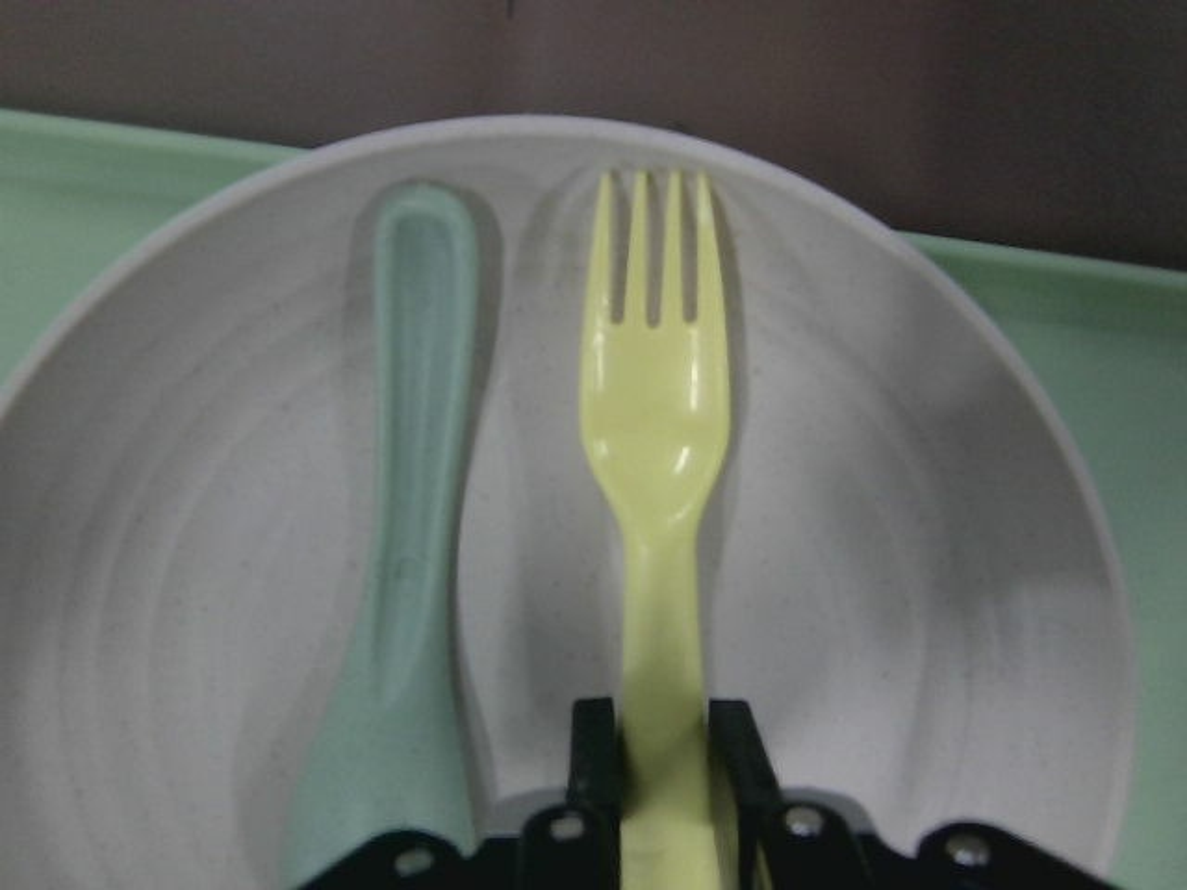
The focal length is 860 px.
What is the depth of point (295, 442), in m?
0.154
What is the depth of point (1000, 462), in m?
0.146
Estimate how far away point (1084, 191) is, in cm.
16.6
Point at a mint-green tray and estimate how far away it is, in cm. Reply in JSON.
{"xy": [1098, 329], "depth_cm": 16.5}
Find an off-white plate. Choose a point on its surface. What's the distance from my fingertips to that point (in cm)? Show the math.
Where the fingertips would meet: pixel (661, 757), depth ≈ 16.0 cm
Off-white plate: pixel (917, 625), depth ≈ 16.2 cm
Ahead = object depth − fingertip depth = 16.2 − 16.0 = 0.2 cm
Right of the fingertips ≈ 4.8 cm
Down from the fingertips ≈ -2.4 cm
Total distance = √(ahead² + right² + down²) = √(0.2² + 4.8² + (-2.4)²) = 5.4 cm
